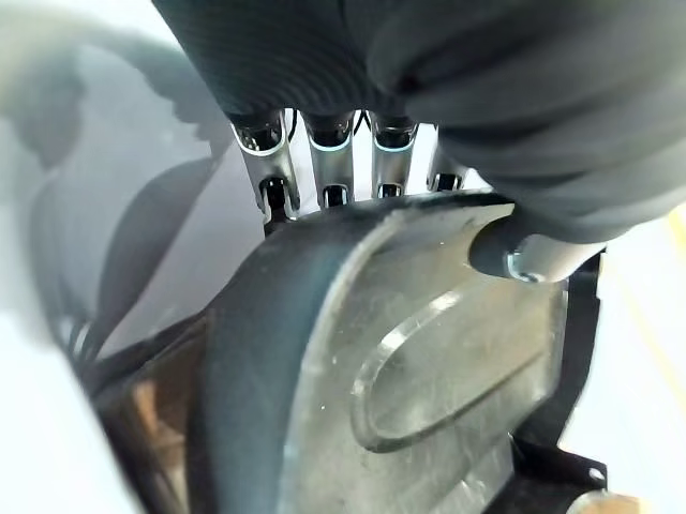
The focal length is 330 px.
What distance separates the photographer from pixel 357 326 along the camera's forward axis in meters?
0.150

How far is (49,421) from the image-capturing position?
0.127 metres

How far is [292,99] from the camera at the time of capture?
0.267ft

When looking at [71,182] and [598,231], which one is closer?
[598,231]

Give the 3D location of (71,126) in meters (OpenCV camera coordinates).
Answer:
(-0.121, -0.065, 0.145)

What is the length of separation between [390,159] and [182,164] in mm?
110

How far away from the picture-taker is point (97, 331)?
5.93 inches

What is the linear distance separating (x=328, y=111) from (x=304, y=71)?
0.015 metres

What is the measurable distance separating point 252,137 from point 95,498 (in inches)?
5.61

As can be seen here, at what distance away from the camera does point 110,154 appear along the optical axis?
15.5 cm

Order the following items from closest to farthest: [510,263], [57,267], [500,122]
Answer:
[500,122]
[510,263]
[57,267]

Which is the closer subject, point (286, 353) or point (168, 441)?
point (286, 353)

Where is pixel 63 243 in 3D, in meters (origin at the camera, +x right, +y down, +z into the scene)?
(-0.121, -0.014, 0.142)

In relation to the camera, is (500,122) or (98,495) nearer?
(500,122)

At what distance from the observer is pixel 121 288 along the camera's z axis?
0.157m

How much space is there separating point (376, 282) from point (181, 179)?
113 mm

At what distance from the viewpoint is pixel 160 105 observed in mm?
166

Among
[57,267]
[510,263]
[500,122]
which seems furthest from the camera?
[57,267]

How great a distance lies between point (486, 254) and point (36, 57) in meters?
0.194

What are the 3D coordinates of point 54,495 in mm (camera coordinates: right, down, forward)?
(-108, 80, 121)

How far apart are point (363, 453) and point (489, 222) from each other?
120mm

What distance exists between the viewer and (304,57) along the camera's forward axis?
67mm

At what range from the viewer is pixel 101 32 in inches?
5.84
